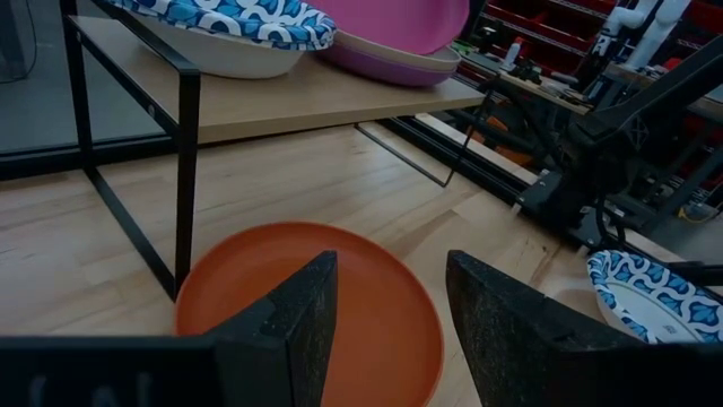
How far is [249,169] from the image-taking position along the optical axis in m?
0.449

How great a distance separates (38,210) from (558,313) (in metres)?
0.395

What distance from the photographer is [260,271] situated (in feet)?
1.020

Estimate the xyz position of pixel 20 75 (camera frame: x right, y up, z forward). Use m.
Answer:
(-1.900, 0.728, 2.009)

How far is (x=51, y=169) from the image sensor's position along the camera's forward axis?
1.135ft

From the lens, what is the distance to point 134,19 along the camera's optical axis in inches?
8.52

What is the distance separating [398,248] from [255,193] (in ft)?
0.563

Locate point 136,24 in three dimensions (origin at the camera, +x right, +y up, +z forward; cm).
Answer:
(-13.4, 10.7, 21.3)

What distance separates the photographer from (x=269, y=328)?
6.2cm

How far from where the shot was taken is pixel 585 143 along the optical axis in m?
0.477

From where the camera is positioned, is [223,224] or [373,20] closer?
[223,224]

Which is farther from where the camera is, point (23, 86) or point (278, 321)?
point (23, 86)

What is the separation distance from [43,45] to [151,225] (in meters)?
2.979

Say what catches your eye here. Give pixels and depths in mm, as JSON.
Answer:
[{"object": "light-wood shelf", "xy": [288, 104], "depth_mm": 269}]

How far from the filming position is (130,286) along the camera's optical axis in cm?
27.7

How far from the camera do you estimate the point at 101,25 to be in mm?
285

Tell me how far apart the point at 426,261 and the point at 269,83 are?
24.4 cm

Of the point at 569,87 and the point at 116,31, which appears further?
the point at 569,87
